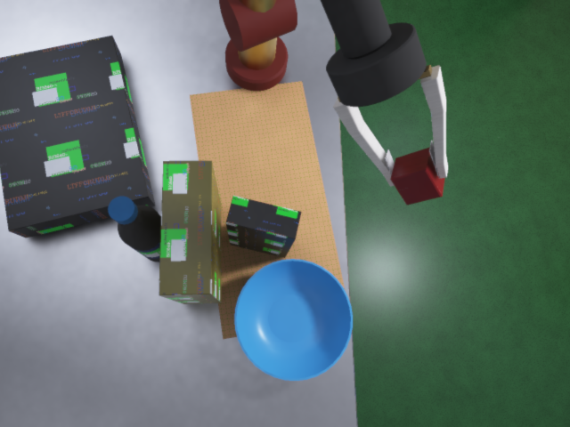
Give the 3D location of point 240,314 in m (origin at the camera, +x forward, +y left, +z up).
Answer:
(0.678, 0.068, -0.155)

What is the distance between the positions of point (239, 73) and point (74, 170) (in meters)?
0.322

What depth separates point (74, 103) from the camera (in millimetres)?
719

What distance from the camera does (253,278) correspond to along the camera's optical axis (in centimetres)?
68.3

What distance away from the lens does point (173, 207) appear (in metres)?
0.533

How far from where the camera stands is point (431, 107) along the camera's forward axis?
391 millimetres

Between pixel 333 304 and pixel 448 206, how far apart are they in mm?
1081

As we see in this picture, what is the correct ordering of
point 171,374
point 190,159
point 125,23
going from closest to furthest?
point 171,374
point 190,159
point 125,23

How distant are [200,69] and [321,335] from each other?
1.706 ft

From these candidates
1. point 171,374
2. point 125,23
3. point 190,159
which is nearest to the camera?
point 171,374

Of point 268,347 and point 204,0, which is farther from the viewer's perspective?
point 204,0

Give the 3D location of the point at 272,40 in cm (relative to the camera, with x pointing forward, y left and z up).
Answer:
(71.9, 2.1, 28.2)

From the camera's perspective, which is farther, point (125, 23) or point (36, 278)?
point (125, 23)

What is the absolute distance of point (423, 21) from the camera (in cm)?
183.1

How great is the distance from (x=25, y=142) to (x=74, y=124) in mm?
81

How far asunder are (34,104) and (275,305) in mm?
513

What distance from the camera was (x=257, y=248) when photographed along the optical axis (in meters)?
0.712

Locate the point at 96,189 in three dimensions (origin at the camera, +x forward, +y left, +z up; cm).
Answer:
(68.6, 29.6, 3.7)

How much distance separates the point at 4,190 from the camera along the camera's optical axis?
67.4 centimetres

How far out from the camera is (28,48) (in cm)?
79.7

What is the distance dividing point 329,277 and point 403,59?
41.1 cm

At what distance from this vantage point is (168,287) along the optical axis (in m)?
0.509
